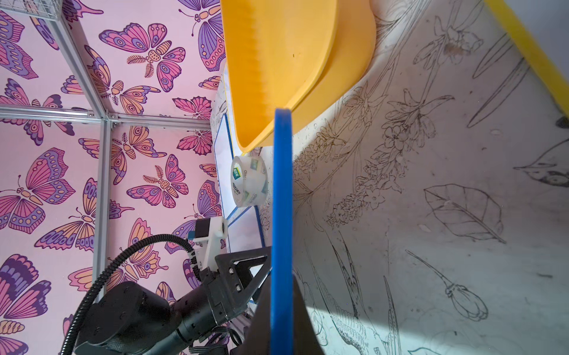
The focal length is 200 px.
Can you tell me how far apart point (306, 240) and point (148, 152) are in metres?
0.790

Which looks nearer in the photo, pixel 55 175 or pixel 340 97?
pixel 340 97

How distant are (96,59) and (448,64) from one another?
82.1 cm

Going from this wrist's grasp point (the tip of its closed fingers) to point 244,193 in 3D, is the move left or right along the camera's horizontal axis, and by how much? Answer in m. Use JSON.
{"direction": "left", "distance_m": 0.069}

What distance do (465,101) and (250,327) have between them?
0.177m

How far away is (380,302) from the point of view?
0.197 metres

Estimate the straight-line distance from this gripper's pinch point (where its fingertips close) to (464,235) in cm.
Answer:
13.5

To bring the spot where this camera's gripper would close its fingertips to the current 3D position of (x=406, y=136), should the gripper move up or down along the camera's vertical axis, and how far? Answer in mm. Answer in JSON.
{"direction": "up", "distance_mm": 80}

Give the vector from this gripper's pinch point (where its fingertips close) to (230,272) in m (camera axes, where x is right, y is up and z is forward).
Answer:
(-0.063, -0.065, 0.158)

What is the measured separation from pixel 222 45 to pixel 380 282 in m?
0.691

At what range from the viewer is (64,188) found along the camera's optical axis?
66.6cm

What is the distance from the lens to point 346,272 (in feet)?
0.768

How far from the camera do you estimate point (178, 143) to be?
88.0 cm

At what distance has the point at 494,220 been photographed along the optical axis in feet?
0.410

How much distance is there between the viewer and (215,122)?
2.614 ft

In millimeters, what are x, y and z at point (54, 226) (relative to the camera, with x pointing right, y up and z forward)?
(-707, -155, 629)

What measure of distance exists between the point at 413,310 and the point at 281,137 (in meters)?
0.195

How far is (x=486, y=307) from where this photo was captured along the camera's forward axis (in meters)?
0.130

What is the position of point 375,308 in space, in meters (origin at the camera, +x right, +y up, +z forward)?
(0.098, -0.127, 0.202)

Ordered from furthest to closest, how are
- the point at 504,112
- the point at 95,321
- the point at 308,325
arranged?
1. the point at 95,321
2. the point at 504,112
3. the point at 308,325

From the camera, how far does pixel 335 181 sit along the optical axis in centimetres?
24.3

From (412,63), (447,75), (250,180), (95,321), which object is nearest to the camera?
(447,75)

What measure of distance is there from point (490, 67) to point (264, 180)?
0.342 metres

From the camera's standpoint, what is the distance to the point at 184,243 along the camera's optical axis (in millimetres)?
310

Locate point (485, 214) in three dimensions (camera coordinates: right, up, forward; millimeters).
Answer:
(133, -24, 128)

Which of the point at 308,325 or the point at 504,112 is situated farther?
the point at 504,112

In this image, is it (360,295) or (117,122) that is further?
(117,122)
